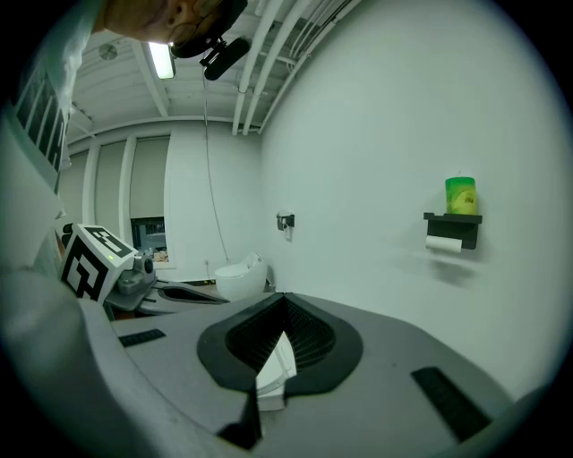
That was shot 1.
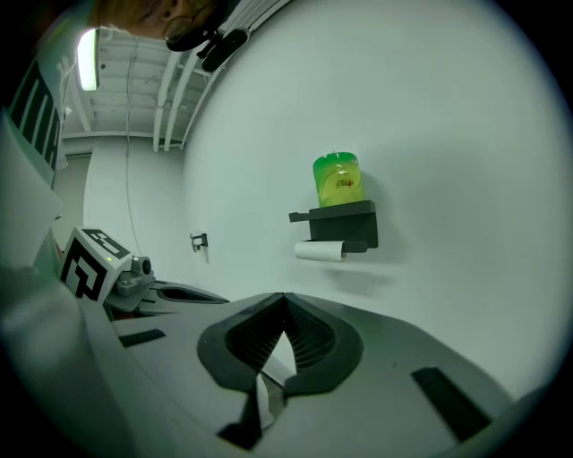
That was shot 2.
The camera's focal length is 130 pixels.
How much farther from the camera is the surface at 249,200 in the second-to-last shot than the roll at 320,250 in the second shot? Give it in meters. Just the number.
2.10

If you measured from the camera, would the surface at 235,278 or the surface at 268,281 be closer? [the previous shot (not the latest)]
surface at 235,278

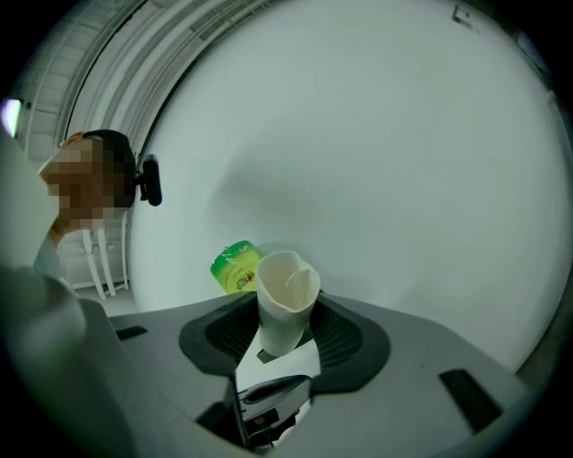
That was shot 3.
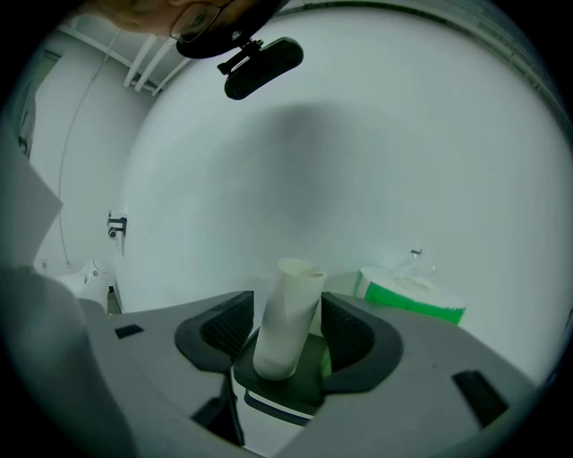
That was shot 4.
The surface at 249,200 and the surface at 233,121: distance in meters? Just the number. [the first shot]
1.53

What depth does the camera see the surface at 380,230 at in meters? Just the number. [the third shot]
0.19

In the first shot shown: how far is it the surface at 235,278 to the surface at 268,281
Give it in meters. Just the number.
0.72

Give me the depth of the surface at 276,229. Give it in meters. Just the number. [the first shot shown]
1.69

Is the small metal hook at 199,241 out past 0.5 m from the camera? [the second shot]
yes

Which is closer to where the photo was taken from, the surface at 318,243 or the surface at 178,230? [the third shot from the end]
surface at 318,243

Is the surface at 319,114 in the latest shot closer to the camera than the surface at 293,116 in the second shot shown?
yes

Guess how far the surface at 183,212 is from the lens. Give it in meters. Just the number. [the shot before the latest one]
0.39

